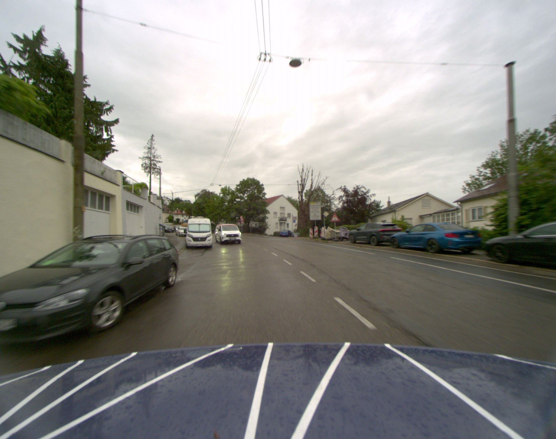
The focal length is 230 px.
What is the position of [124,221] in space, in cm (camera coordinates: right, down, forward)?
(-809, 10, 1172)

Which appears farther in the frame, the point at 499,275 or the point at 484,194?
the point at 484,194

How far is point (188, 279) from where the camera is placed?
7.69 metres

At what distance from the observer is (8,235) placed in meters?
5.63

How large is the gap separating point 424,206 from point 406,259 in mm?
30365

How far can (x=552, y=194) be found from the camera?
29.6 feet

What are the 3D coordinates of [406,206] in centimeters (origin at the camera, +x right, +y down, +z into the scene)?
(1963, -200, 3551)

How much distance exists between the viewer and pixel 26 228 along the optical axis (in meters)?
6.12

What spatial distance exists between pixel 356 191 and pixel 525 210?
34.9m

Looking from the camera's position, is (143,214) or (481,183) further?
(481,183)

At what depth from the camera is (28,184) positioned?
628 centimetres

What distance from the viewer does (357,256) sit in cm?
1175

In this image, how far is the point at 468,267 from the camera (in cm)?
821

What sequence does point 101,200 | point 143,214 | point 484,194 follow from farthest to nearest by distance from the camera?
point 484,194 → point 143,214 → point 101,200

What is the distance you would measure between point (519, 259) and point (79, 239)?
14177 millimetres

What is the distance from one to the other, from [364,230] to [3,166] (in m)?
17.2

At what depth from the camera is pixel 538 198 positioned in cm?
957

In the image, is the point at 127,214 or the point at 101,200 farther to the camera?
the point at 127,214

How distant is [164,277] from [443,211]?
3637cm

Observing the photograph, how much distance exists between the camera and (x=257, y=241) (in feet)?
82.7

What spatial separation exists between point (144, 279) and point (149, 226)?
12.5m

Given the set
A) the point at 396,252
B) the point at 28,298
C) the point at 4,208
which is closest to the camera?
the point at 28,298

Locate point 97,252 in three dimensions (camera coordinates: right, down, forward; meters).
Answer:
(-3.61, 0.66, 4.40)
